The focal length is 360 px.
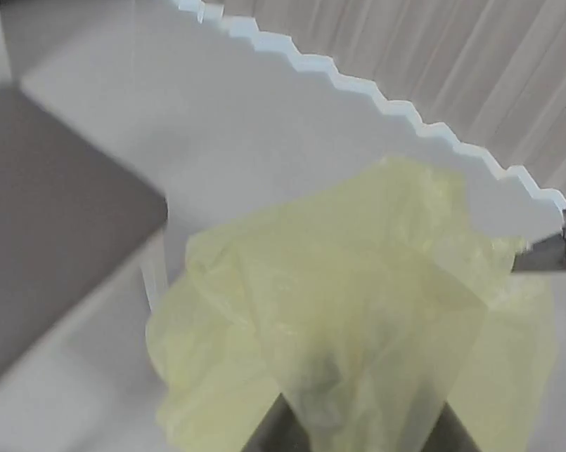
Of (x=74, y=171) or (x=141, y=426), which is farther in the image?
(x=141, y=426)

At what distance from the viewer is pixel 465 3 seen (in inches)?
40.26

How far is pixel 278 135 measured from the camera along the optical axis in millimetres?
1212

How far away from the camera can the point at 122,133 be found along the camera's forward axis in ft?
3.52

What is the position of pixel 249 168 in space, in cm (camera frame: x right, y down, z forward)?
(-10.3, -16.8, 109.4)

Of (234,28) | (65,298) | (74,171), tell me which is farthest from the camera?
(234,28)

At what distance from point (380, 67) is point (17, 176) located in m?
1.38

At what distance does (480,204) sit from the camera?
47.17 inches

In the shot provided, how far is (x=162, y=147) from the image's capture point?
1072mm

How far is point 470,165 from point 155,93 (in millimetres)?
1247

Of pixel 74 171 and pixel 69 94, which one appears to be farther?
pixel 69 94

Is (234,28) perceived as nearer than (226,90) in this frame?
No

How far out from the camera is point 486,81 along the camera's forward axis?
1.15 m

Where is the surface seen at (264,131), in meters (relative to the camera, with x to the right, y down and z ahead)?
(-0.069, -0.315, 1.211)

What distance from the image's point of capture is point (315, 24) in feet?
4.53

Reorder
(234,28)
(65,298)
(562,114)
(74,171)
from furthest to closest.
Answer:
1. (234,28)
2. (562,114)
3. (74,171)
4. (65,298)

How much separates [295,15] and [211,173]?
911 millimetres

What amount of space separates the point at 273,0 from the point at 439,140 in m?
0.97

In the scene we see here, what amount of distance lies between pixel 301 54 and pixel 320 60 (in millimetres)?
93

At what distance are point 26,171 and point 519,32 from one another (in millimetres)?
1391

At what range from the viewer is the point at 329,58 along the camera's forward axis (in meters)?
1.50

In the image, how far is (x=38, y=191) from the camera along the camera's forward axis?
381 millimetres

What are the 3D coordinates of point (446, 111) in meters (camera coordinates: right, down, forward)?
(0.656, -0.448, 1.315)
